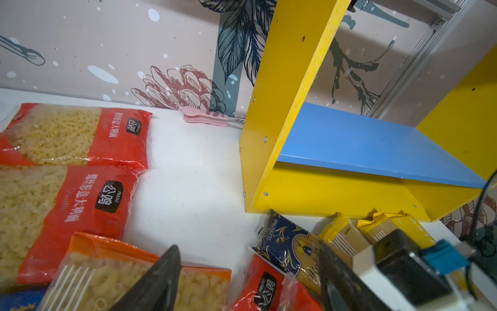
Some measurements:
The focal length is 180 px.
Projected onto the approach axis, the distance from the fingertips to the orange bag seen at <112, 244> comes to 0.071 meters.
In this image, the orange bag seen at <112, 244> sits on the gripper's left.
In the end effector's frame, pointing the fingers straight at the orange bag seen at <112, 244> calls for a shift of 0.148 meters to the left and 0.085 meters down.
